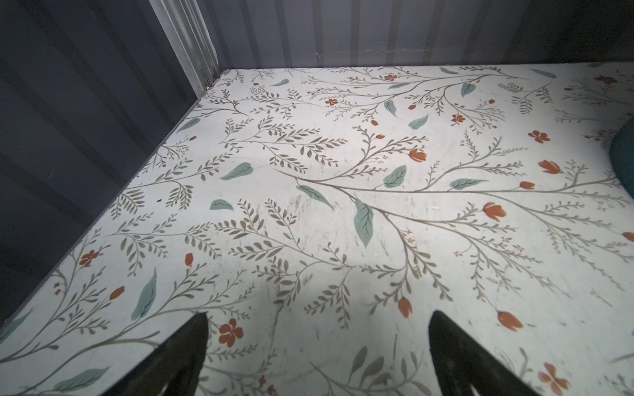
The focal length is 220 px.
**Question:** Looking at this photo, what's the depth of the surface at (x=445, y=154)? Answer in cm.
**Answer:** 20.9

**Question:** Determine whether the surface at (x=309, y=359) is positioned farther from the camera than the surface at (x=369, y=22).
**Answer:** no

**Question:** Figure out whether the surface at (x=499, y=175) or the surface at (x=516, y=81) is nearer the camera.
**Answer:** surface at (x=499, y=175)

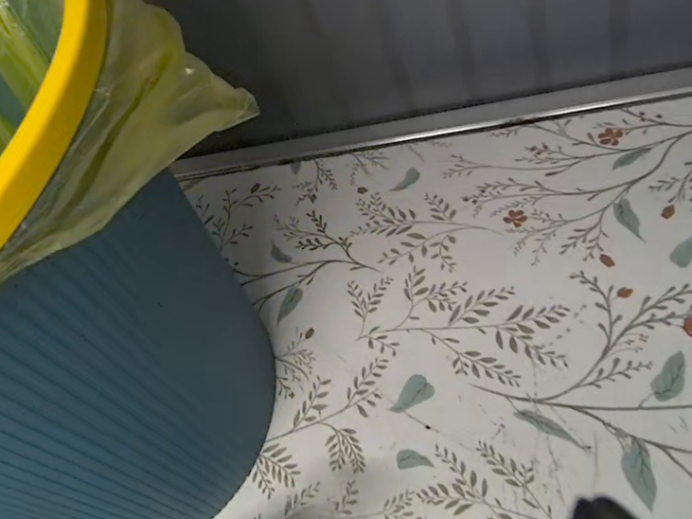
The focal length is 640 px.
**Question:** Looking at this photo, what's the depth of the surface at (x=602, y=370)? Answer in cm.
**Answer:** 42.0

**Question:** Figure out whether the surface at (x=603, y=155) or the surface at (x=64, y=51) is nearer the camera.
**Answer:** surface at (x=64, y=51)

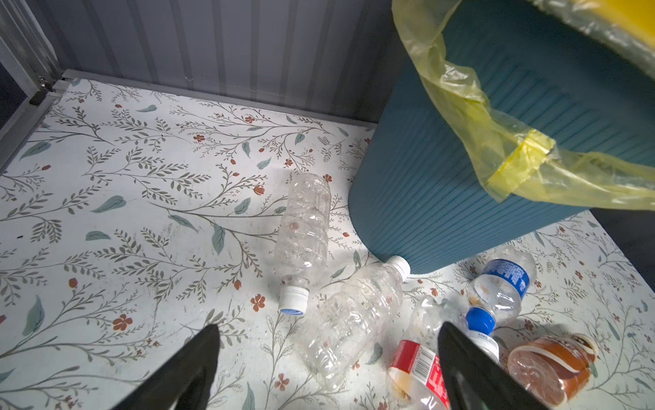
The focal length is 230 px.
**Question:** Looking at this photo, what's the depth of the surface at (x=350, y=96)? Answer in cm.
**Answer:** 49.3

**Question:** Figure out whether the surface at (x=204, y=307) or the surface at (x=548, y=312) is nearer the camera.
**Answer:** surface at (x=204, y=307)

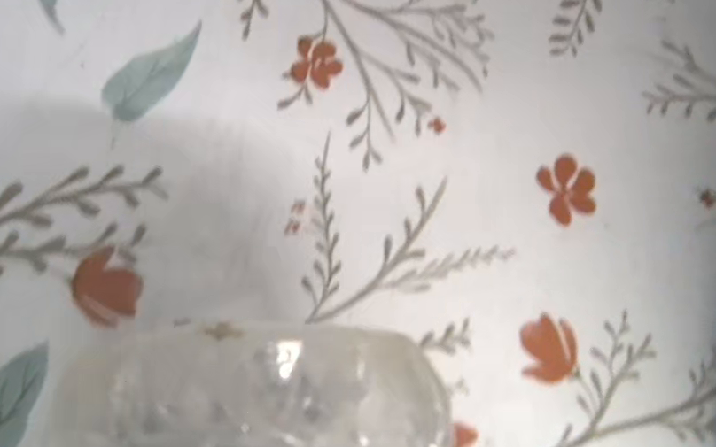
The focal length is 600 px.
**Question:** Looking at this photo, what's the depth of the surface at (x=713, y=144)? Answer in cm.
**Answer:** 18.5

**Question:** Figure out whether the surface at (x=690, y=356) or the surface at (x=465, y=421) is nearer the camera.
**Answer:** surface at (x=465, y=421)

